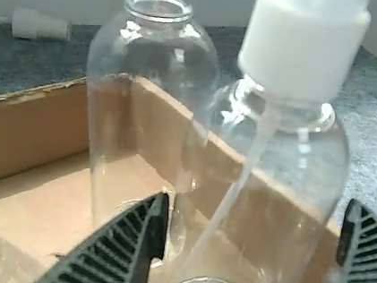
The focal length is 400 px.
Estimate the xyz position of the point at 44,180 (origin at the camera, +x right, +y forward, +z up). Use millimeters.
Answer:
(-68, 193, -18)

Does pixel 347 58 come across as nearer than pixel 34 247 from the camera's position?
Yes

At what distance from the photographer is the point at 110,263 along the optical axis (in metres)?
0.097

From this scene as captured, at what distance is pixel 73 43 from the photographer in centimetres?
32.5

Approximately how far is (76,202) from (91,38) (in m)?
0.194

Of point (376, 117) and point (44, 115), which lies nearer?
point (44, 115)

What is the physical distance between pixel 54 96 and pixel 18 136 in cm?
2.4

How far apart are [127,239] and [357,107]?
0.863 ft

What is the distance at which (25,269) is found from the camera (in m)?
0.156

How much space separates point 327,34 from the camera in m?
0.068

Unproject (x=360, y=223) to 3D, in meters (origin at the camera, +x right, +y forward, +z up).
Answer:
(0.045, 0.106, -0.022)

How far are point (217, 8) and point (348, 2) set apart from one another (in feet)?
1.177

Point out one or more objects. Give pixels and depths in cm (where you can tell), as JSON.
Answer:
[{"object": "capped bottle", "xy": [265, 180]}, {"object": "open-necked bottle", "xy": [153, 89], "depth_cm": 12.6}]

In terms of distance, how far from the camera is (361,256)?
0.096m

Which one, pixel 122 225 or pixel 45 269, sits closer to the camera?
pixel 122 225

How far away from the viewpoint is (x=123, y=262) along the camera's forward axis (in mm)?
97

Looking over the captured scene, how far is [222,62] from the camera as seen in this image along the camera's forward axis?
1.122 feet

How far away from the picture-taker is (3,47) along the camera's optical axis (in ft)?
0.974
